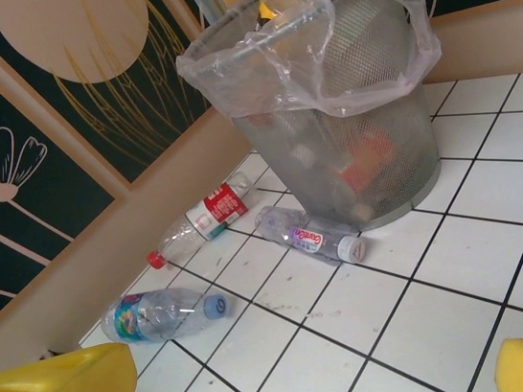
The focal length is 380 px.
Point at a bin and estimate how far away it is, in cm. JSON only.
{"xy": [358, 170], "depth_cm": 44.0}
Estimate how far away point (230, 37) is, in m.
0.507
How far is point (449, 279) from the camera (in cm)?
40.1
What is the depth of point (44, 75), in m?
0.637
